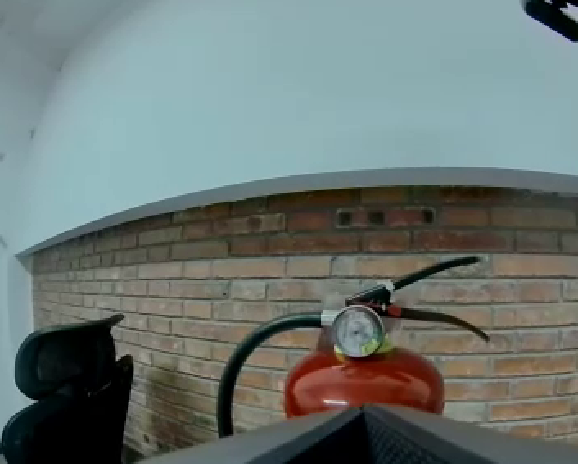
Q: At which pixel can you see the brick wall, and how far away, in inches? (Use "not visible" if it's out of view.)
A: (575, 304), 12 inches
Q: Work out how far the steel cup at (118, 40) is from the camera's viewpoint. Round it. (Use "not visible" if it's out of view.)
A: not visible
